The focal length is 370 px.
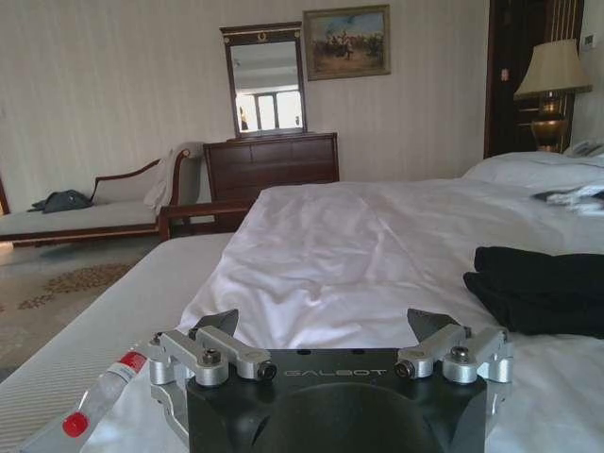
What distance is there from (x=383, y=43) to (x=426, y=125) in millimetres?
880

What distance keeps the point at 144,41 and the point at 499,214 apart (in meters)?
3.595

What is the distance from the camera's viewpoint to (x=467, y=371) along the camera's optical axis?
0.138m

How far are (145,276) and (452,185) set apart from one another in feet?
4.059

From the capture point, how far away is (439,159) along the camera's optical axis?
12.536ft

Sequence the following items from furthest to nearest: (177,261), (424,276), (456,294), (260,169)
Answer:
(260,169), (177,261), (424,276), (456,294)

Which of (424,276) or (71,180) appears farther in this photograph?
(71,180)

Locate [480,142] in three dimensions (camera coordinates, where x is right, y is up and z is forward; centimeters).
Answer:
(180.5, 91.1, 379.5)

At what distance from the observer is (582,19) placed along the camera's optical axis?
8.015ft

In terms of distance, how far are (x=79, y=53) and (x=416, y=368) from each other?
4274 mm

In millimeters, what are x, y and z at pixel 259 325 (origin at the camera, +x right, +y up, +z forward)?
(-63, -129, 518)

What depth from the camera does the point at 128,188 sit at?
3580mm

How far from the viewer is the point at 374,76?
11.824 ft

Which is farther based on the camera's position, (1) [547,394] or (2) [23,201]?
(2) [23,201]

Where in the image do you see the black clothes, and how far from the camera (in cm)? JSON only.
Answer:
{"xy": [543, 288], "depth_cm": 50.8}

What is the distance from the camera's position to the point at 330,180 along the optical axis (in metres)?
3.338

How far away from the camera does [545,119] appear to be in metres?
2.504

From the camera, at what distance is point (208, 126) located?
11.930 feet
